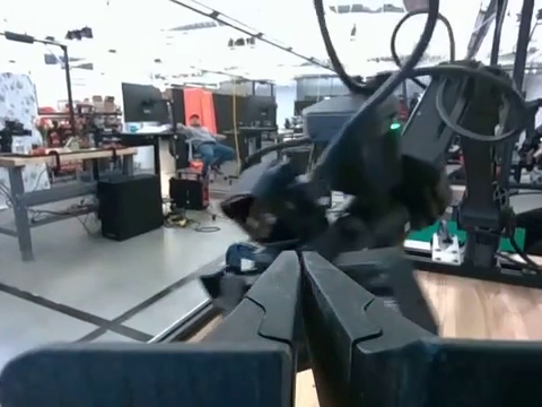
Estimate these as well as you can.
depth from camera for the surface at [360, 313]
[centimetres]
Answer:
6.7 centimetres.
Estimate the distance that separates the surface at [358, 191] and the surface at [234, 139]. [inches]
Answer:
195.6 inches.
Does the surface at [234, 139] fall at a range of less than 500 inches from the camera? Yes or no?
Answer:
Yes.
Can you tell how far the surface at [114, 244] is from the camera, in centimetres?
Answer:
351.6 centimetres.
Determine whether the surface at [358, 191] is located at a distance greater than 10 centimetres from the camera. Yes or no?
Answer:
Yes.
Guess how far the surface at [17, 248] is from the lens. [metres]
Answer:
3.405 metres.
